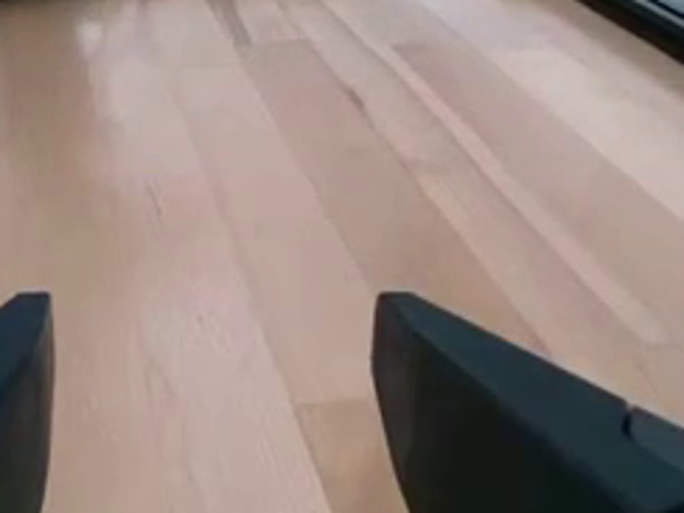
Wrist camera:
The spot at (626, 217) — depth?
About 411 mm from the camera.
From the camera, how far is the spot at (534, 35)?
I'd estimate 580 mm.
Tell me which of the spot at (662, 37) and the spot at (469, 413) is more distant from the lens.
The spot at (662, 37), I'd say.
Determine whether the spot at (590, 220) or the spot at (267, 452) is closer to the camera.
Looks like the spot at (267, 452).
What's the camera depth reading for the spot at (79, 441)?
Depth: 284 mm.
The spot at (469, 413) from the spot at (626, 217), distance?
~340 mm
